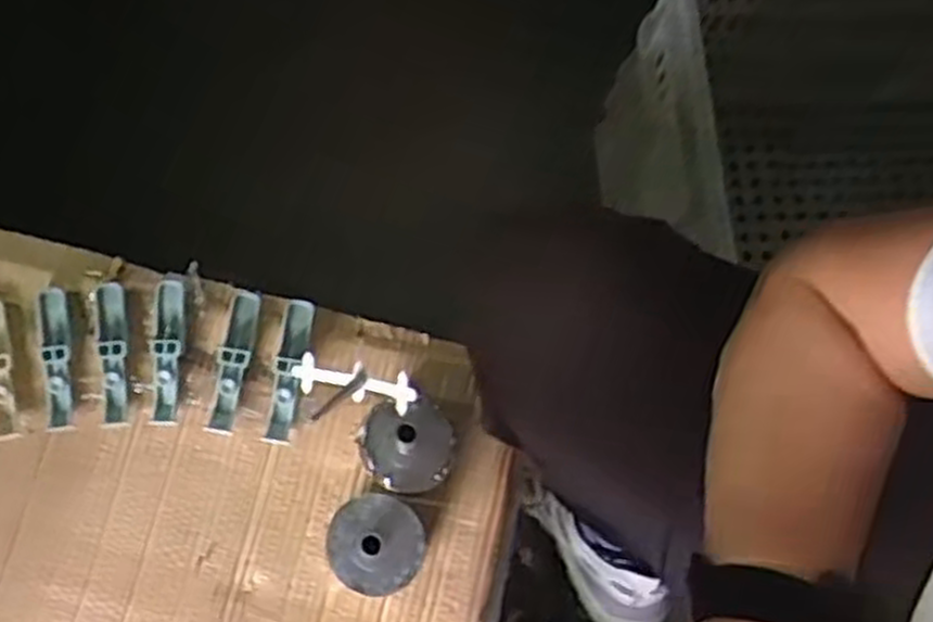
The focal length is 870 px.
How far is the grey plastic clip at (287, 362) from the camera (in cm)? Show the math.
Edges: (300, 301), (280, 441)
Actual size ~ 10.2 cm
Size in pixels = sqrt((300 - 280)**2 + (441 - 301)**2) = 141 px
Distance from the camera = focal length * actual size / size in pixels = 870 * 10.2 / 141 = 62.9 cm
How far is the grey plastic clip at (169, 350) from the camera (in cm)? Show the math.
Edges: (176, 278), (159, 423)
Actual size ~ 10.6 cm
Size in pixels = sqrt((176 - 159)**2 + (423 - 278)**2) = 146 px
Distance from the camera = focal length * actual size / size in pixels = 870 * 10.6 / 146 = 63.2 cm
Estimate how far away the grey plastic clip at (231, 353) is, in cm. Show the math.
Edges: (251, 292), (217, 431)
Actual size ~ 10.3 cm
Size in pixels = sqrt((251 - 217)**2 + (431 - 292)**2) = 143 px
Distance from the camera = focal length * actual size / size in pixels = 870 * 10.3 / 143 = 62.7 cm
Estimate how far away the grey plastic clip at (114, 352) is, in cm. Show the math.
Edges: (112, 282), (114, 424)
Actual size ~ 10.3 cm
Size in pixels = sqrt((114 - 112)**2 + (424 - 282)**2) = 142 px
Distance from the camera = focal length * actual size / size in pixels = 870 * 10.3 / 142 = 63.1 cm
